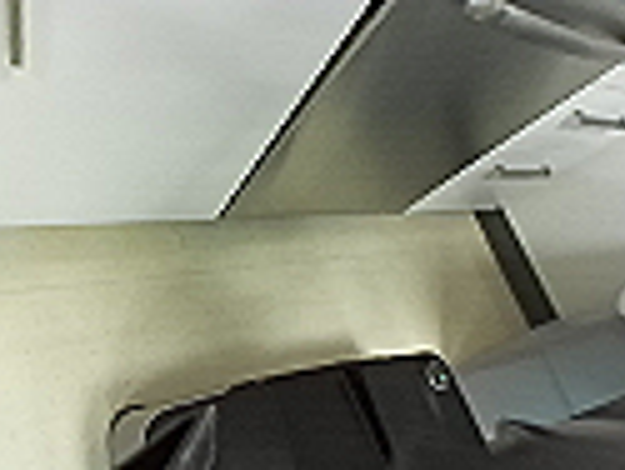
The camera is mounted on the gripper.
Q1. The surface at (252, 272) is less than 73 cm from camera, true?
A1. No.

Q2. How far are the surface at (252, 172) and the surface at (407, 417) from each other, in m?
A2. Around 0.562 m, point to point.

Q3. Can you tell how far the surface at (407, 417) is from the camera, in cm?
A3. Its depth is about 85.9 cm.

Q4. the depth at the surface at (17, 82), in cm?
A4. 55.3 cm or so.

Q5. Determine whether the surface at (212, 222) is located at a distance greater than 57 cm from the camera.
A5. Yes.

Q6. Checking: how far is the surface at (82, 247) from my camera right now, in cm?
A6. It's about 97.3 cm away.

